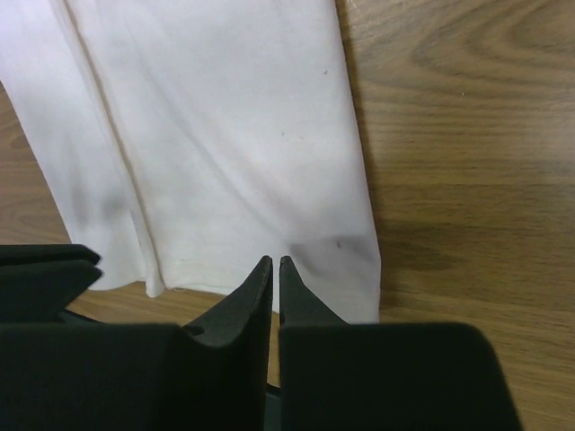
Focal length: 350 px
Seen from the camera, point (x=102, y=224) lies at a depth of 24.8 centimetres.
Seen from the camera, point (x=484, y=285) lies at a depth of 13.1 centimetres.
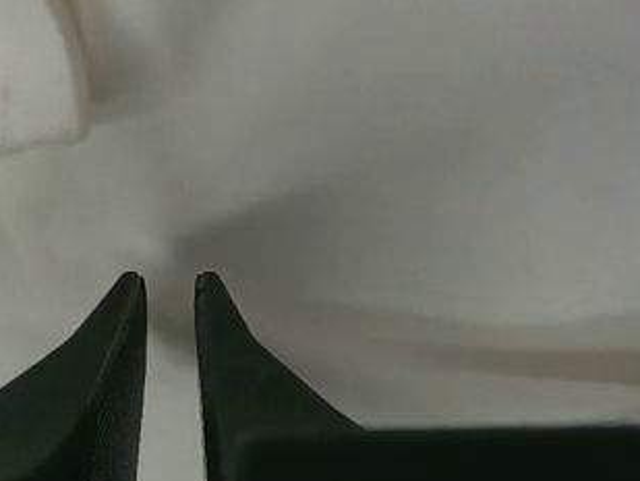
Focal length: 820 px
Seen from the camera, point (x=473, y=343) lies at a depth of 16.1 centimetres.
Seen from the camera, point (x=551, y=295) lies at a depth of 15.2 centimetres.
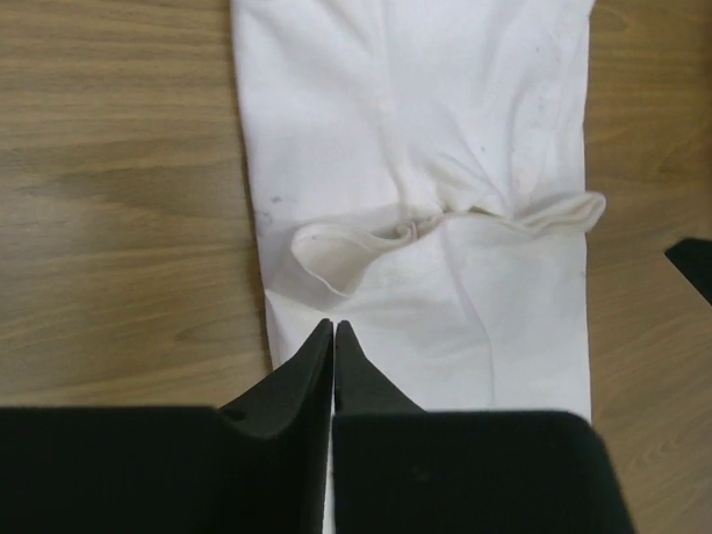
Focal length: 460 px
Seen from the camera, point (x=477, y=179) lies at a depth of 26.6 centimetres.
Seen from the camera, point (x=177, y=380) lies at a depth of 21.6 centimetres.
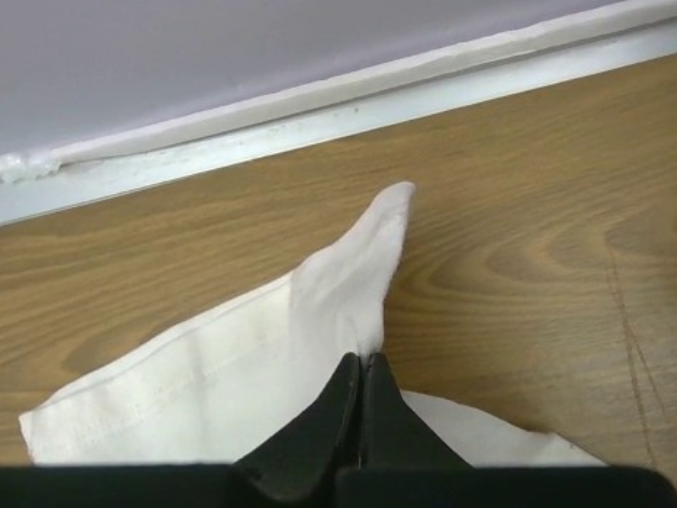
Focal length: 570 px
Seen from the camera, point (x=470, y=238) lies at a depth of 20.5 centimetres.
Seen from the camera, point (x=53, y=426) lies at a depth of 23.1 centimetres.
